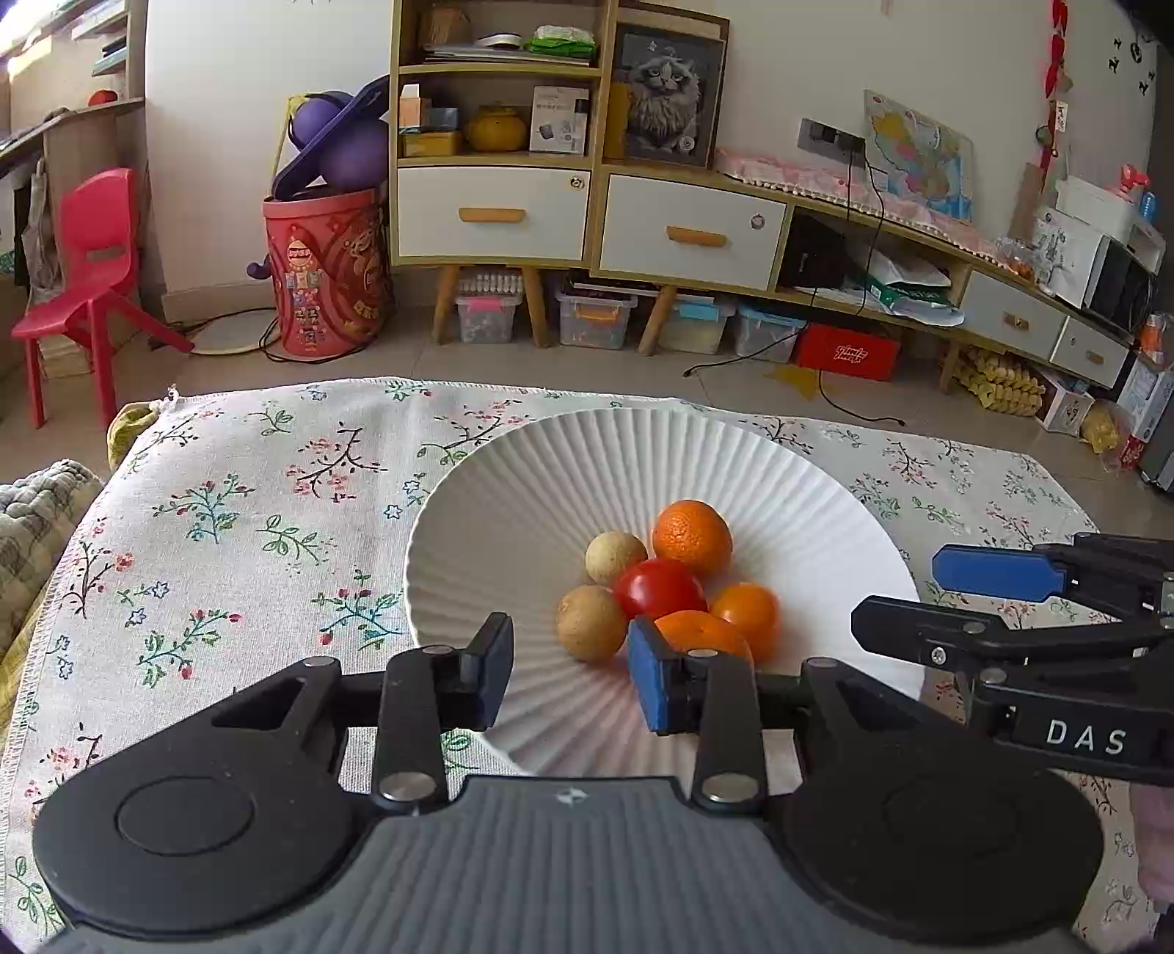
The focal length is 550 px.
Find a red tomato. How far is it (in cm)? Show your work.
Pixel: (654, 588)
Opposite edges: (616, 595), (698, 581)
Size in the image = √((698 - 616)² + (595 - 581)²) = 83 px
Real size ≈ 3.2 cm
Distance from the camera = focal length × real size / size in the image = 550 × 3.2 / 83 = 21.2 cm
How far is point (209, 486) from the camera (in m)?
0.245
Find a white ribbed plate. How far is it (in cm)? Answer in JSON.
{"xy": [503, 534], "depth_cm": 22.6}
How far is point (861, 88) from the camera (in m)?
0.906
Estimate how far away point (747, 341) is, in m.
1.164
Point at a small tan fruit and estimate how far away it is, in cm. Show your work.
Pixel: (593, 624)
Opposite edges: (573, 590), (607, 657)
Size in the image = √((607 - 573)² + (657 - 590)²) = 75 px
Real size ≈ 2.8 cm
Distance from the camera = focal length × real size / size in the image = 550 × 2.8 / 75 = 20.5 cm
